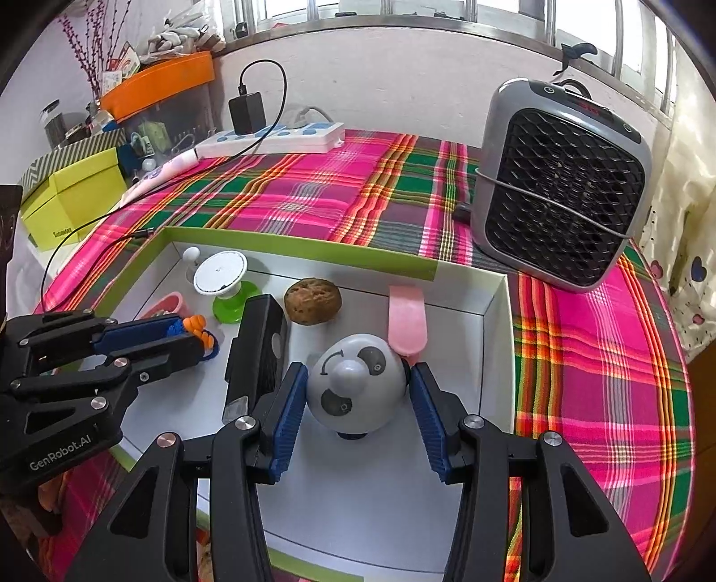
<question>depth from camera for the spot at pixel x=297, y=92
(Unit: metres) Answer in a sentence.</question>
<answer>Its depth is about 0.415 m.</answer>
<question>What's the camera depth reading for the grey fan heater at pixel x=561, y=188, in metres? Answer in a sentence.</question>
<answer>The depth is 0.115 m.</answer>
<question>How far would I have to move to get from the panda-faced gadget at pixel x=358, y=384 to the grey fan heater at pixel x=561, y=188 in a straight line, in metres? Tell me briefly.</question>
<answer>Estimated: 0.152 m.</answer>
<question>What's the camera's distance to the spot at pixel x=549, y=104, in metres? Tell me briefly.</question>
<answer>About 0.089 m from the camera.</answer>
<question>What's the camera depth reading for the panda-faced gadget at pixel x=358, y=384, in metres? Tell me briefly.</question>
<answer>Roughly 0.103 m.</answer>
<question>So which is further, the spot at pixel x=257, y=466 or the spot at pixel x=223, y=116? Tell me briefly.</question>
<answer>The spot at pixel x=223, y=116, I'd say.</answer>
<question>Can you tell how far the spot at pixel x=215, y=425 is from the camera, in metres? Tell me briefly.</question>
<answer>Depth: 0.116 m.</answer>
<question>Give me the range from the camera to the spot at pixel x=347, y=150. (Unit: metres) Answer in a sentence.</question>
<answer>It's 0.328 m away.</answer>
